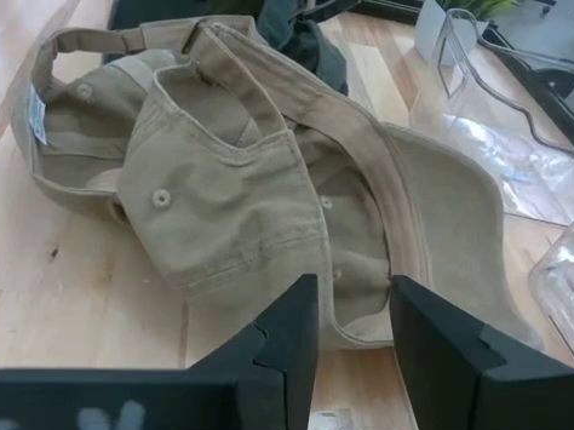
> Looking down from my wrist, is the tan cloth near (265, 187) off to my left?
yes
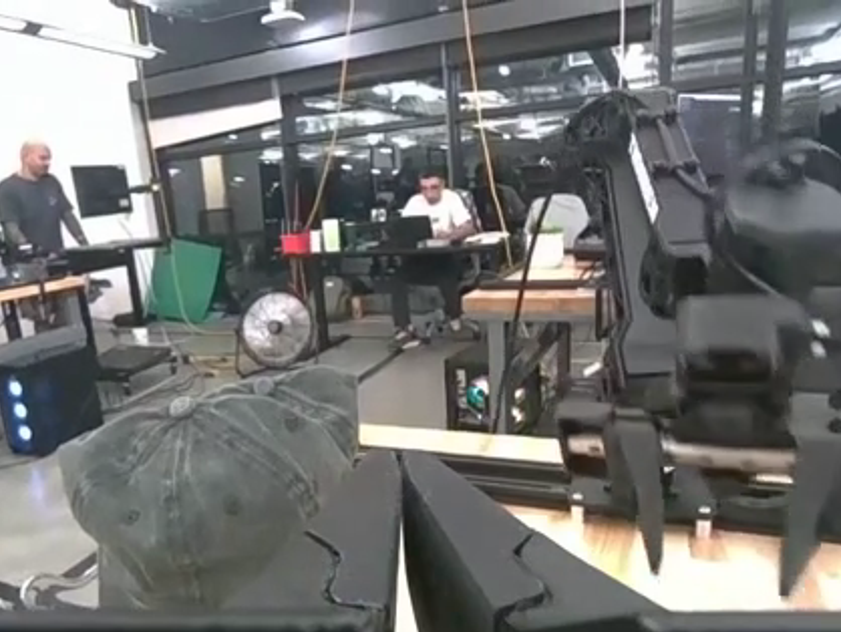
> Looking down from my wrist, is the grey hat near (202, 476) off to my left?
yes
